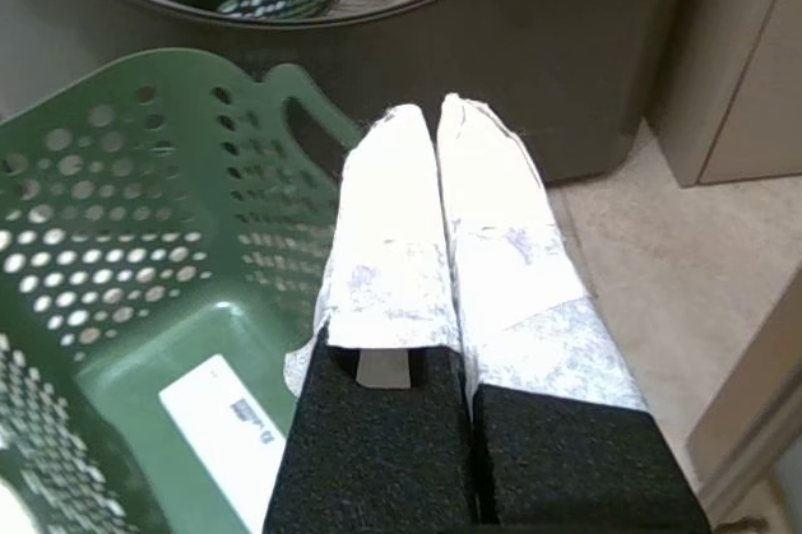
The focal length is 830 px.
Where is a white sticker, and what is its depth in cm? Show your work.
Pixel: (235, 437)
Opposite edges: (206, 468), (273, 422)
Apparent span = √((273 - 206)² + (468 - 422)²) = 81 px
True span ≈ 7.0 cm
Depth = focal length × true span / apparent span = 830 × 7.0 / 81 = 71.7 cm
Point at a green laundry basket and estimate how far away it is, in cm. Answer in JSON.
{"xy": [115, 231], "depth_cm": 72.0}
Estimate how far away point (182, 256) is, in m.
0.782
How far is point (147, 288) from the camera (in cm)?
77.9
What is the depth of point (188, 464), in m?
0.727
